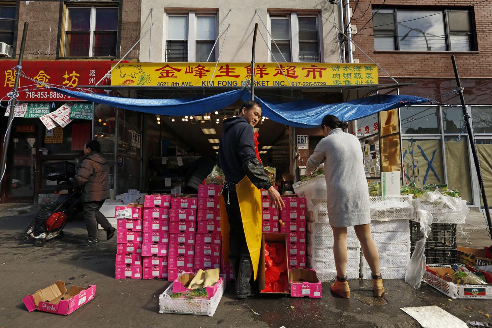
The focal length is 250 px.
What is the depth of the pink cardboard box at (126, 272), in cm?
334.8
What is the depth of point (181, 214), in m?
3.416
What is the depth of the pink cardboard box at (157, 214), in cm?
342.6
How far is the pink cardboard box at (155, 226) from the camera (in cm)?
341.3
